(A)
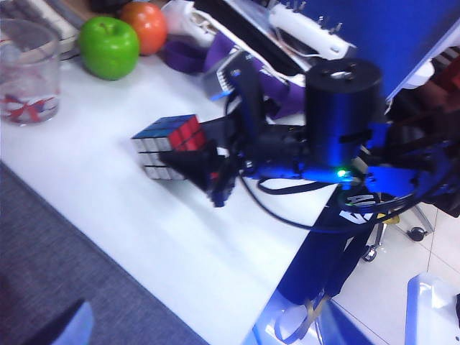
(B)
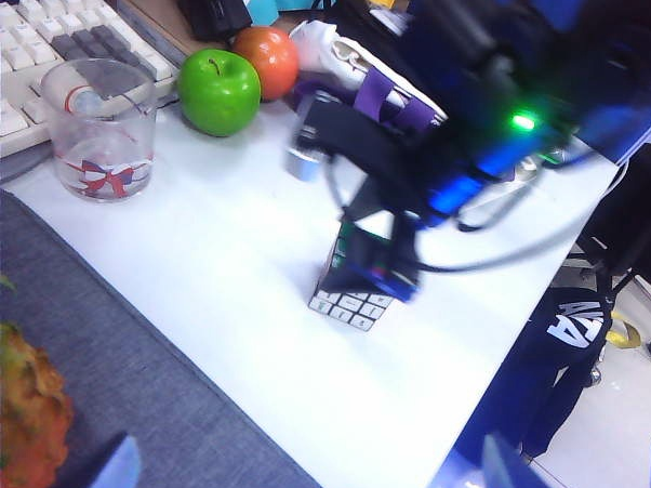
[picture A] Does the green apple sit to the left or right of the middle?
Left.

